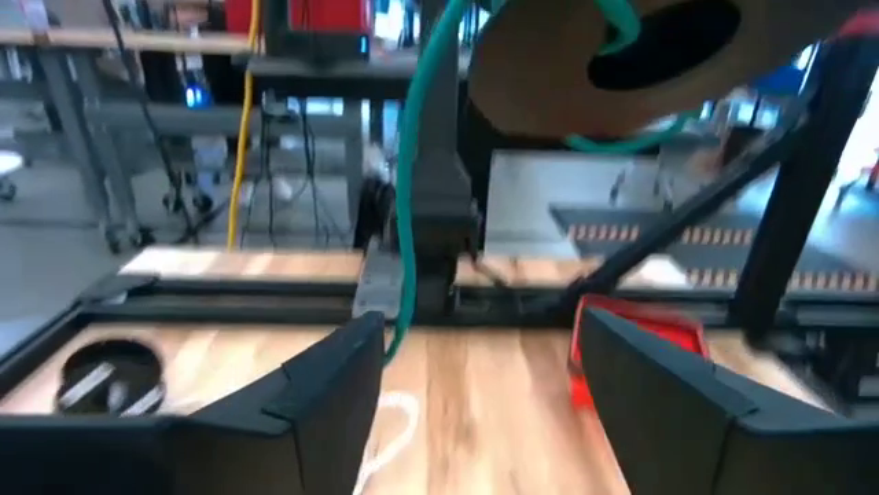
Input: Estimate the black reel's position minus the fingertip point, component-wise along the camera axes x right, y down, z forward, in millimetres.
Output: (-258, 71, 220)
